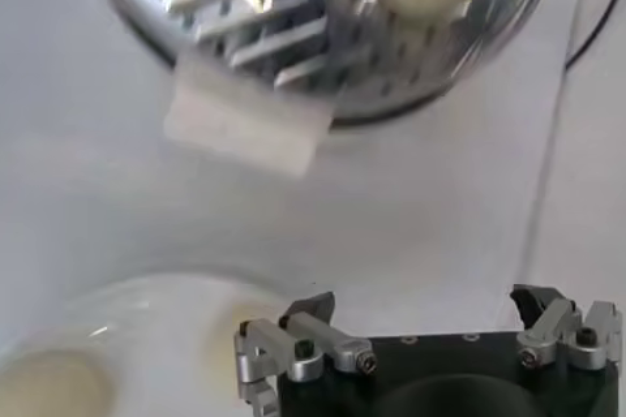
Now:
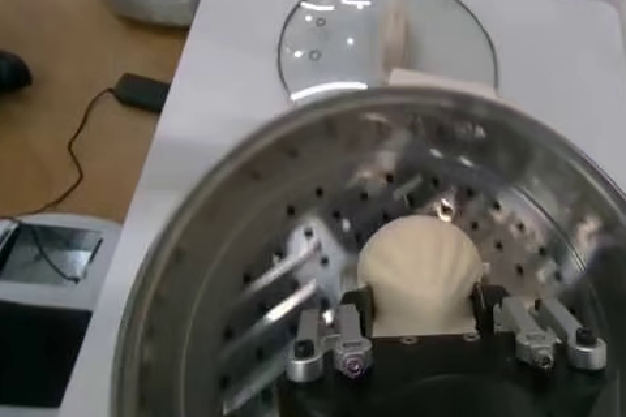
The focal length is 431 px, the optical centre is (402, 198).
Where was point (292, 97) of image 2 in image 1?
out of view
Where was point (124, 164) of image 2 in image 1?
out of view
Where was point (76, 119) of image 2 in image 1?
out of view
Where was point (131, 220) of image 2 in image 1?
out of view
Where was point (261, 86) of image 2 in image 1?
out of view
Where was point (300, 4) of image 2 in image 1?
out of view
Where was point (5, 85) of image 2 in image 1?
out of view
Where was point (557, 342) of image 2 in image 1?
on the gripper
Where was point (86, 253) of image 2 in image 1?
out of view
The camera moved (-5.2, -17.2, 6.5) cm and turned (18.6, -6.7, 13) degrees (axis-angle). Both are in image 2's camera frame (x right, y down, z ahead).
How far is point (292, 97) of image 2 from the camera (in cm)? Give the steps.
In image 1: out of view, so can't triangulate
Depth ≈ 53.1 cm
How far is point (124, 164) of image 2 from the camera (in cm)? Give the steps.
In image 1: out of view, so can't triangulate
Depth ≈ 114.8 cm
